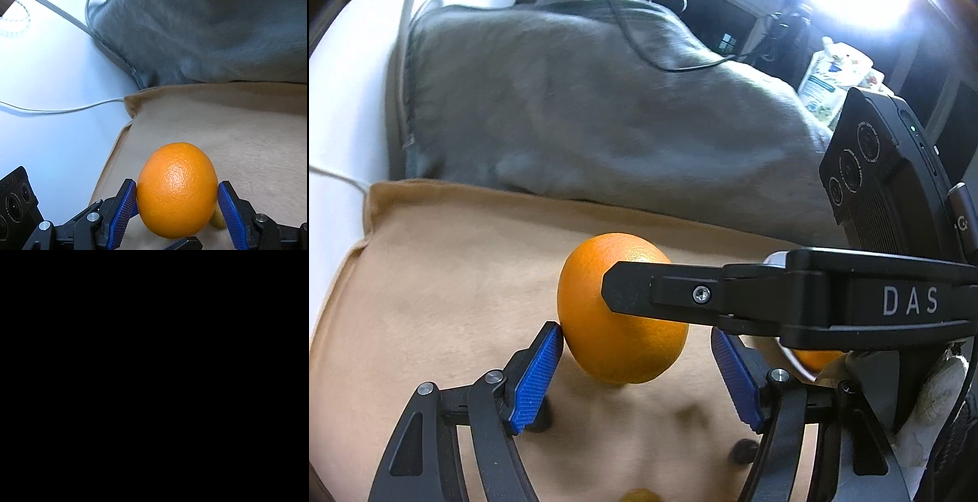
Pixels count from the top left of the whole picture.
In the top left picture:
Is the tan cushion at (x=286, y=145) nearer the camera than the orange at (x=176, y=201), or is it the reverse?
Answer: The orange
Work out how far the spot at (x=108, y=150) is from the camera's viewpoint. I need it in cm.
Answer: Approximately 36 cm
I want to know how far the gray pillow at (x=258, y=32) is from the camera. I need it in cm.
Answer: Approximately 11 cm
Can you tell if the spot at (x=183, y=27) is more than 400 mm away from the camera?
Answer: No
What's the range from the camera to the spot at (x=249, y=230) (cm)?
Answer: Approximately 6 cm
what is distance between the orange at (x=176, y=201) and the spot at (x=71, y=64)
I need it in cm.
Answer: Approximately 31 cm
